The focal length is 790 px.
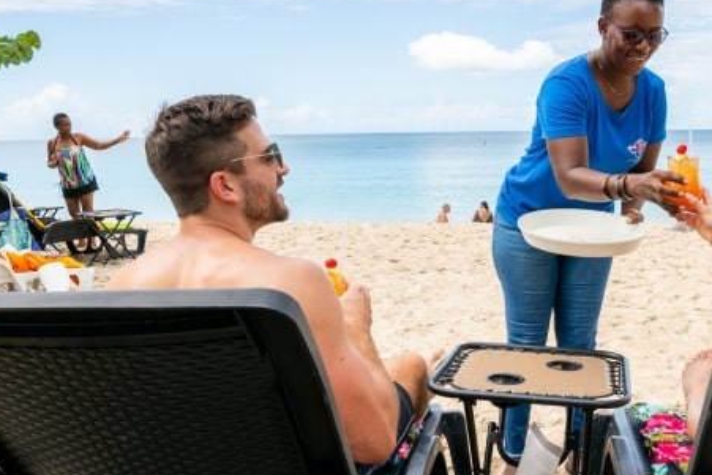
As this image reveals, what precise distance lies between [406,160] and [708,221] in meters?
63.5

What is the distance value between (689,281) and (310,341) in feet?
21.6

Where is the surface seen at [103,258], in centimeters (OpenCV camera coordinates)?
(-285, 25, 985)

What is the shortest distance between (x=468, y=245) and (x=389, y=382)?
829 centimetres

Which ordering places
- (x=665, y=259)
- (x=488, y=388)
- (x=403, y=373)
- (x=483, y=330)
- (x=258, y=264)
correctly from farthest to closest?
(x=665, y=259) > (x=483, y=330) > (x=403, y=373) > (x=488, y=388) > (x=258, y=264)

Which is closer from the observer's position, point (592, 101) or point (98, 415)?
point (98, 415)

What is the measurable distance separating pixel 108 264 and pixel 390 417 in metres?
8.13

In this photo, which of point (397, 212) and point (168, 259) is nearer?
point (168, 259)

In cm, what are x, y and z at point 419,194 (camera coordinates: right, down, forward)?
(283, -180, 3403)

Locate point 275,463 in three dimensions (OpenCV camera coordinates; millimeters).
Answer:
(-134, 399, 1430)

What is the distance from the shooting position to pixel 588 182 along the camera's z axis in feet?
8.58

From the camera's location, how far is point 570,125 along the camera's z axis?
2.66m

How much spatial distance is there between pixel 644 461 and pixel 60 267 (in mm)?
5221

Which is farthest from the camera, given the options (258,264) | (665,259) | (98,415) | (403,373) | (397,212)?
(397,212)

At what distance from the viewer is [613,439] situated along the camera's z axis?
2.11 metres

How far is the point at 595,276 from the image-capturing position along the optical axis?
2.86 m

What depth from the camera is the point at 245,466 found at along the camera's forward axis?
1.44 meters

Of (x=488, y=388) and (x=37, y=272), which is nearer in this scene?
(x=488, y=388)

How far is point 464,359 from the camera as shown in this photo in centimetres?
243

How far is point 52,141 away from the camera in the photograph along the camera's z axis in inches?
409

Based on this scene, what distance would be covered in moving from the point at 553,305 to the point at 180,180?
1.59 metres

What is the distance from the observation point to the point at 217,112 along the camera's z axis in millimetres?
1965

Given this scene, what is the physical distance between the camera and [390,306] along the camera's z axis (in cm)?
646
